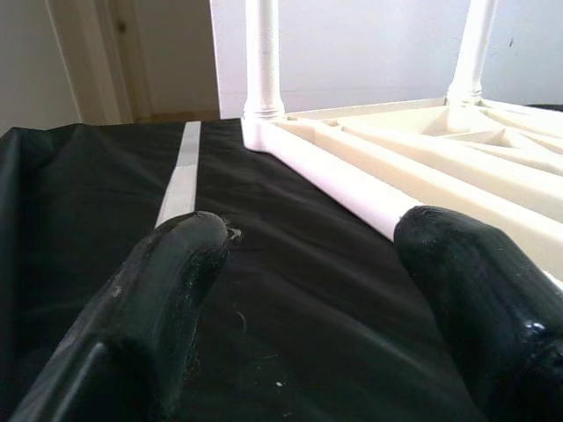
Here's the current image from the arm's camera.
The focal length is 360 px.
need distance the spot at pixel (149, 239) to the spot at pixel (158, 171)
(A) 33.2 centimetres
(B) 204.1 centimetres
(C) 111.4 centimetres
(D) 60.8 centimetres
A
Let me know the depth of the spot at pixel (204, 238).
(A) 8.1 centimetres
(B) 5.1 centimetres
A
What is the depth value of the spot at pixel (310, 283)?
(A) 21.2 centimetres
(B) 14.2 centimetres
A
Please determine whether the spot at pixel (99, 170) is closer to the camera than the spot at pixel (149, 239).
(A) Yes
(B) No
B
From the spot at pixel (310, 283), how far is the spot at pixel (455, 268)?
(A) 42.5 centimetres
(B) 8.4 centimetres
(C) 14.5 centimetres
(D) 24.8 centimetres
C
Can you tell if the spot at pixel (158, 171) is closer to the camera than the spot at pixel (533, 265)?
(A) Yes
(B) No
B
